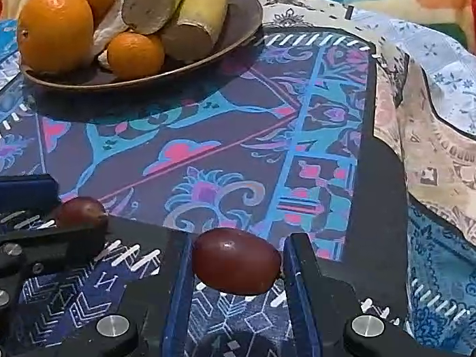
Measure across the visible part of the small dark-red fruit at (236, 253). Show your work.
Real span ≈ 1.9 cm
Edges: (231, 294), (240, 230)
Apparent span = sqrt((240 - 231)^2 + (294 - 230)^2) = 65 px
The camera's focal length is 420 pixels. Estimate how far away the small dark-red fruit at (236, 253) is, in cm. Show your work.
Depth = focal length * real span / apparent span = 420 * 1.9 / 65 = 12.3 cm
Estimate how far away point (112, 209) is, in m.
0.199
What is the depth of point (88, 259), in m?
0.173
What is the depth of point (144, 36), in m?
0.254
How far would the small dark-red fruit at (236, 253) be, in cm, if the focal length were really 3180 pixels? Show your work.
Depth = focal length * real span / apparent span = 3180 * 1.9 / 65 = 93.0 cm
